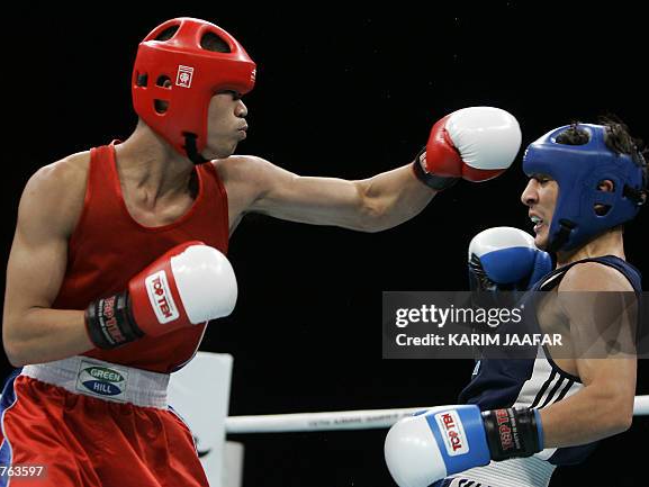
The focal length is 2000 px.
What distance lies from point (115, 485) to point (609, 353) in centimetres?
117

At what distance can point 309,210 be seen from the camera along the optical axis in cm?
548

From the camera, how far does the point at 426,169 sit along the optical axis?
5.38 meters

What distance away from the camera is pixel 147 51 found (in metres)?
4.92

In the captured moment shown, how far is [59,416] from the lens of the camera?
4581 millimetres

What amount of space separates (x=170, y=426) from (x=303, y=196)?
0.85m

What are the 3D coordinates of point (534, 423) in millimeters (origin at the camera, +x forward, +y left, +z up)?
(4224, -443, -379)

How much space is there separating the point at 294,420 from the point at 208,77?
2295 mm

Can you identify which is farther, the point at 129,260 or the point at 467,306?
the point at 467,306

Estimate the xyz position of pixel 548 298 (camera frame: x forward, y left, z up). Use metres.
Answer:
(4.72, -0.53, -0.13)

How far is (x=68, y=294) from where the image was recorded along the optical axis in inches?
189

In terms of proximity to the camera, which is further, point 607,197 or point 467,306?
point 467,306

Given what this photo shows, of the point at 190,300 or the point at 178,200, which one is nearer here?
the point at 190,300

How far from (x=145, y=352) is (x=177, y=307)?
58cm

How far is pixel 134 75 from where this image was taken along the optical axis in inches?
201

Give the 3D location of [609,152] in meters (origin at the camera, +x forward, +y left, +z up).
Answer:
(4.84, -0.69, 0.22)

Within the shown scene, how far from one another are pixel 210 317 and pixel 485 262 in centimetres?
134

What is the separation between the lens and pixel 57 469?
14.2 ft

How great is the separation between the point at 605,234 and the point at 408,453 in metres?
0.94

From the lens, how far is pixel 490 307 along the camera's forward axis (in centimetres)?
548

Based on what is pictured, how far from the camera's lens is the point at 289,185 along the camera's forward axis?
17.8 ft
